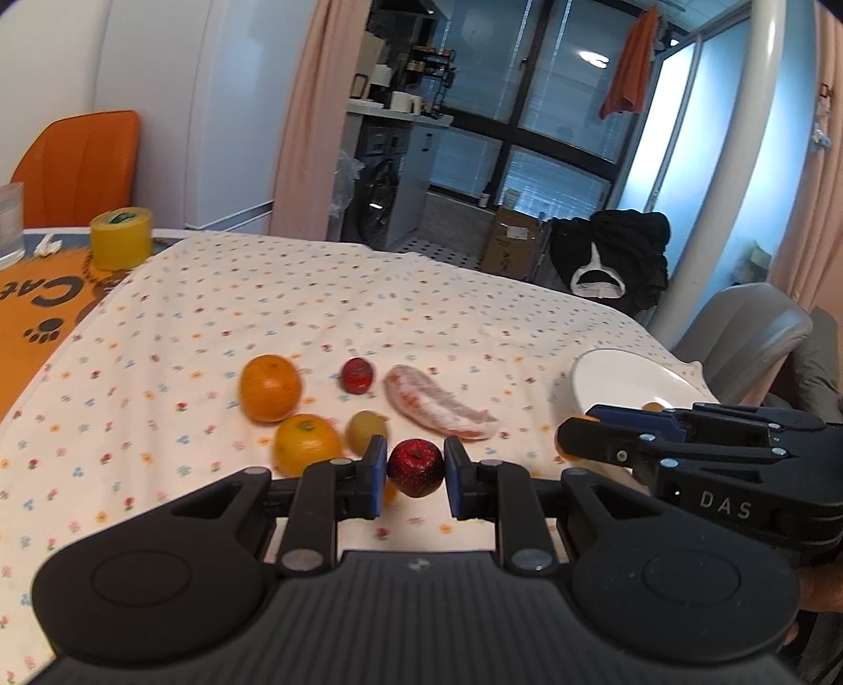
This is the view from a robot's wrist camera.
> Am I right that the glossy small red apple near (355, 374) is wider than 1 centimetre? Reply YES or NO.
YES.
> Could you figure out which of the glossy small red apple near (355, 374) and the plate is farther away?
The plate.
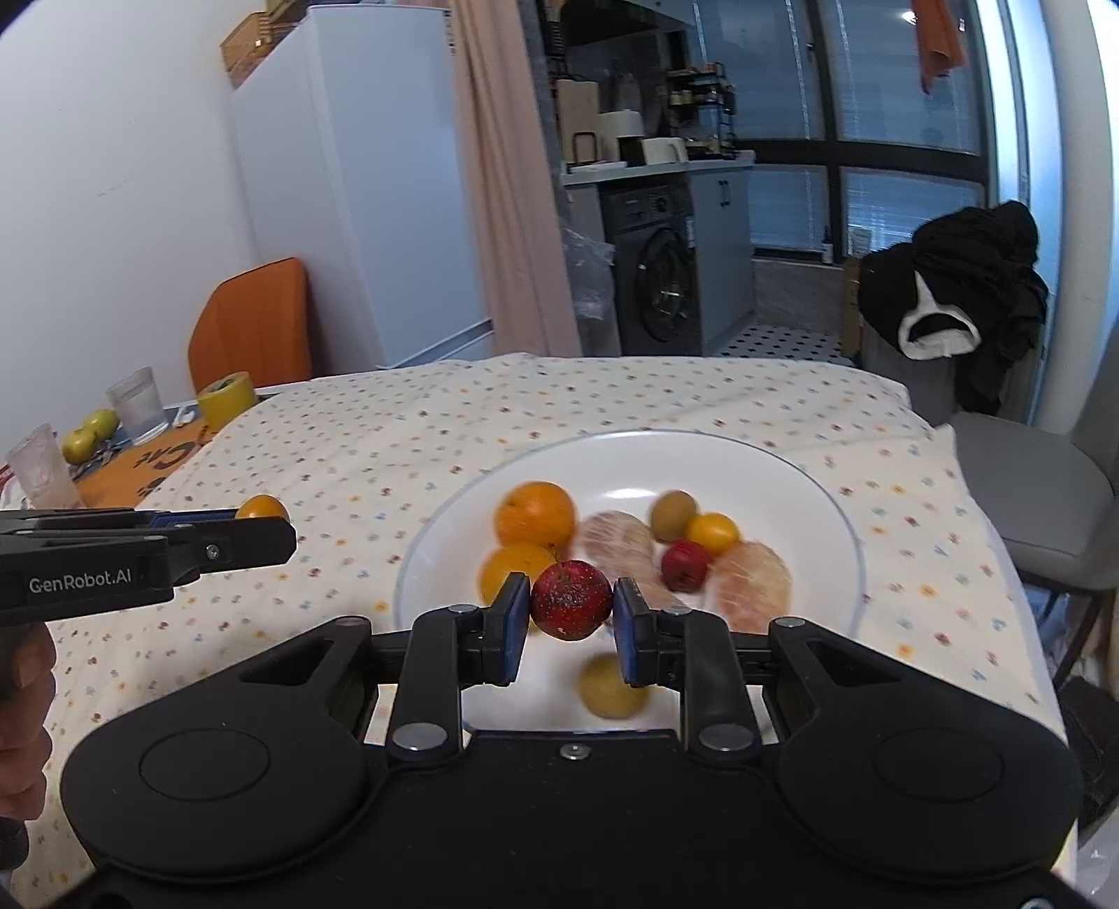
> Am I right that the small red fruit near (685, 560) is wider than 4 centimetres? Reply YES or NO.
NO.
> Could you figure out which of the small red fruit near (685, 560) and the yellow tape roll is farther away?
The yellow tape roll.
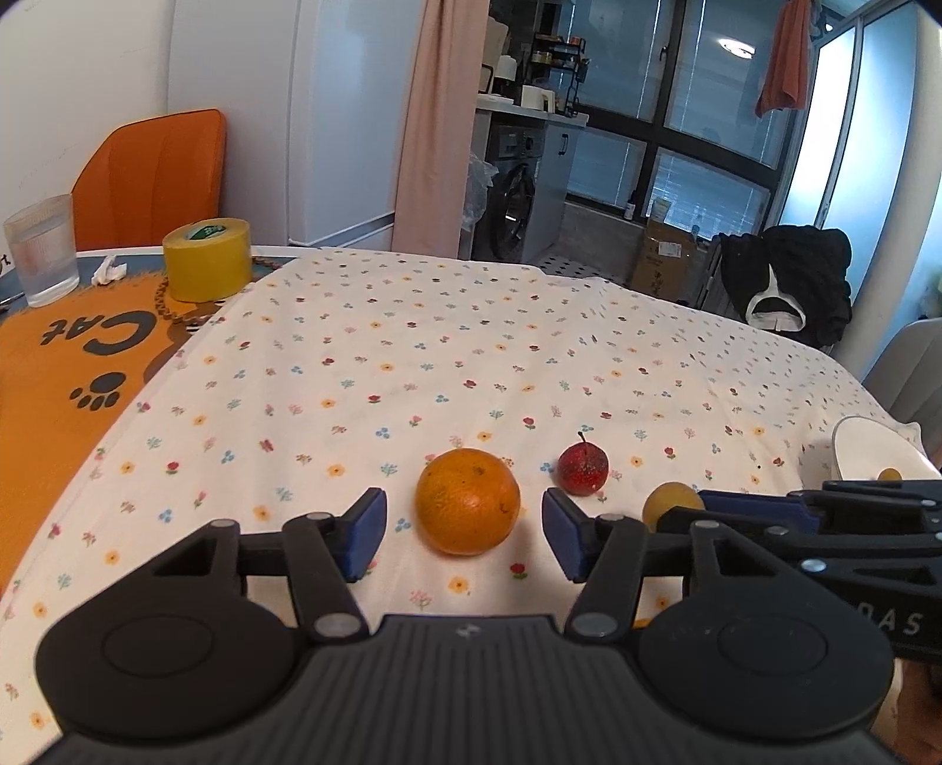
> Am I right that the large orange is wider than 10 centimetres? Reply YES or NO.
NO.
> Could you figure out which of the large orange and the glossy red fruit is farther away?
The glossy red fruit.
